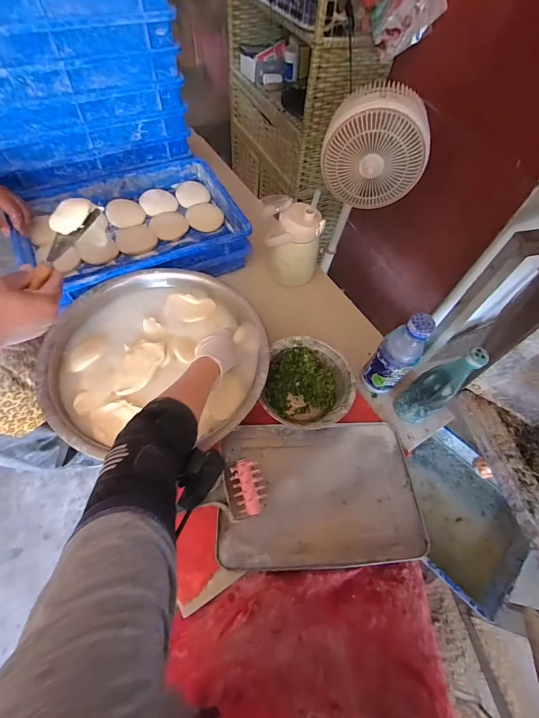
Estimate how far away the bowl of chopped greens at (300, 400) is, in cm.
64.7
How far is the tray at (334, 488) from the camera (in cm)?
57.5
